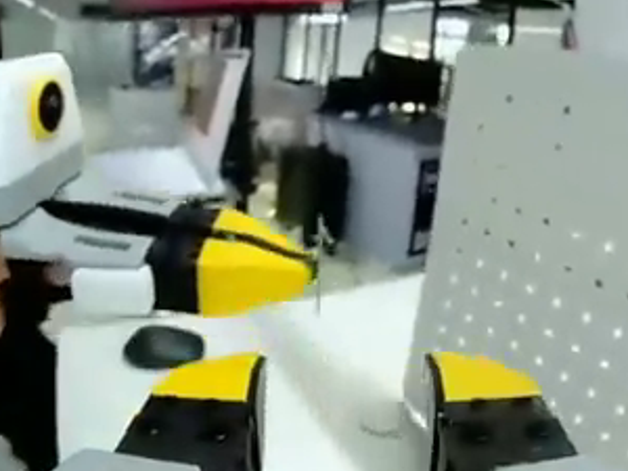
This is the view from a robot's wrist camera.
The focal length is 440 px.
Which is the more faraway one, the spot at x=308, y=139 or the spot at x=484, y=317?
The spot at x=308, y=139, I'd say.
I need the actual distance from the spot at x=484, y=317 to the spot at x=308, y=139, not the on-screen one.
Roughly 2.73 m in a straight line.
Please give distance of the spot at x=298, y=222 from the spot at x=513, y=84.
Approximately 2.54 m.
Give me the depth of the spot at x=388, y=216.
I'd estimate 2.48 m.
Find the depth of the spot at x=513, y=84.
Close to 0.28 m.
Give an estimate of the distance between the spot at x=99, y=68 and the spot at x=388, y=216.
roughly 4.32 m
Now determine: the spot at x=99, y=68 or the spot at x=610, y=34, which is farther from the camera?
The spot at x=99, y=68, by depth.
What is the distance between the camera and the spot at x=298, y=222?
I'd say 2.80 m.
